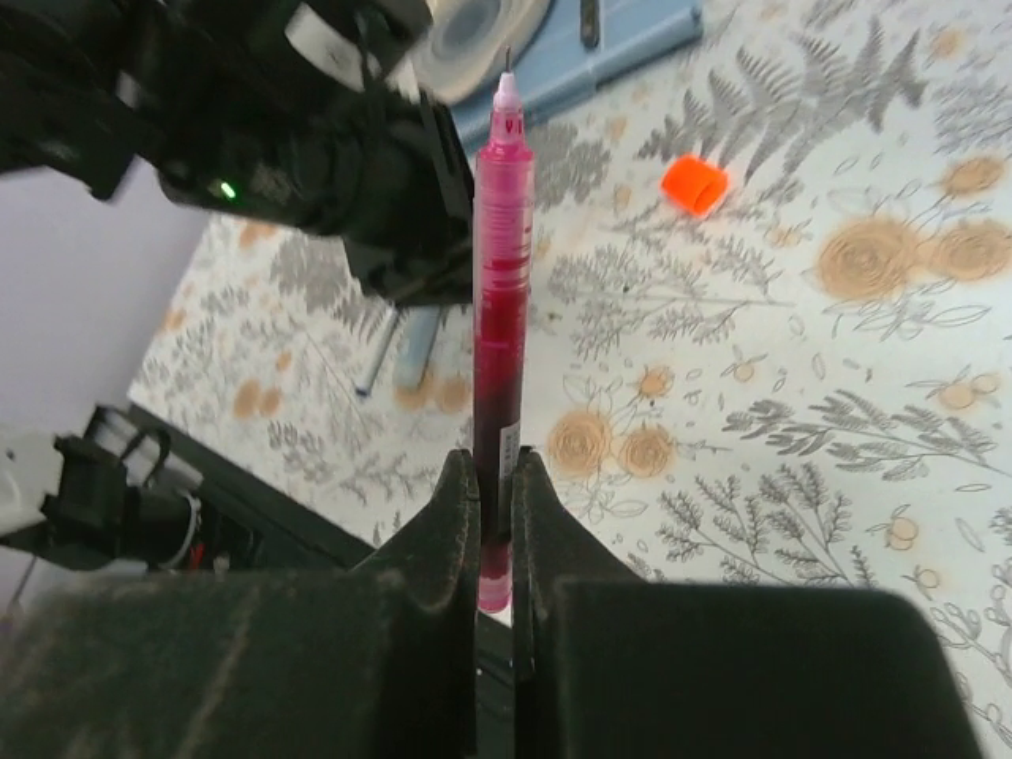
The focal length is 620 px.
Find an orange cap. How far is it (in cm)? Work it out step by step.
Position in the image: (693, 182)
Edge pixels: (675, 162), (715, 203)
Span in pixels = √((715 - 675)² + (203 - 162)²) = 57 px
True span ≈ 3.5 cm
Distance = focal length · true span / span in pixels = 620 · 3.5 / 57 = 38.1 cm
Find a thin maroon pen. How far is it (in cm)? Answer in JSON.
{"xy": [503, 169], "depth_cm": 9.4}
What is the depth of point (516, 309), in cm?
10.8
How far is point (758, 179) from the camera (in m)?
0.344
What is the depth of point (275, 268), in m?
0.624
